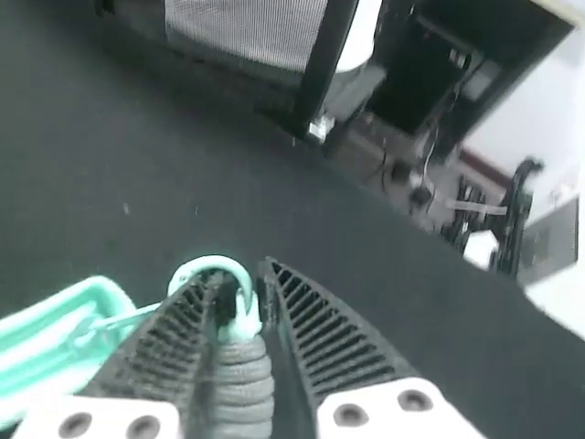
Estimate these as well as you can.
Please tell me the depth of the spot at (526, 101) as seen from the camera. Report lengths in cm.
142.1
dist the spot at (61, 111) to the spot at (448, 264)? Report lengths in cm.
40.1
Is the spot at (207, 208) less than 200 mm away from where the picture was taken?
No
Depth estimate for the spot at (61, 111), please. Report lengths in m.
0.383
